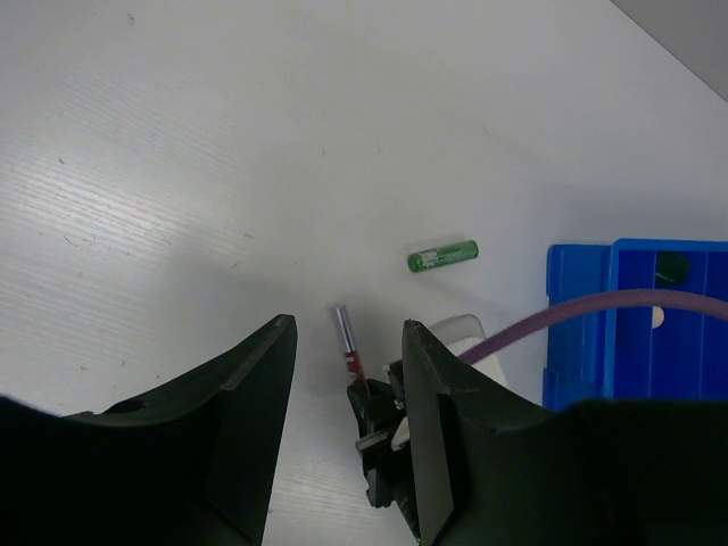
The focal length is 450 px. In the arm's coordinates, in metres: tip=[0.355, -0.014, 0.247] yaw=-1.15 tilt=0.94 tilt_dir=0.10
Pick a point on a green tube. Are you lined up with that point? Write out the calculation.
Green tube: at (463, 250)
Going straight down, the gripper lands at: (245, 294)
Offset right in the image ~ 0.197 m
Offset up in the image ~ 0.040 m
Image right, in the arm's axes = (cos(yaw), sin(yaw)) = (cos(-1.15), sin(-1.15)) = (0.408, -0.913)
Image up, in the arm's axes = (-sin(yaw), cos(yaw)) = (0.913, 0.408)
Move = offset right * image right + offset up * image up = 0.197 * (0.408, -0.913) + 0.040 * (0.913, 0.408) = (0.117, -0.164) m
Goal = tip + move = (0.355, -0.014) + (0.117, -0.164) = (0.472, -0.178) m
Distance to move = sqrt(0.117**2 + (-0.164)**2) = 0.201 m
Lined up (within 0.02 m)? 0.201 >= 0.02, so no
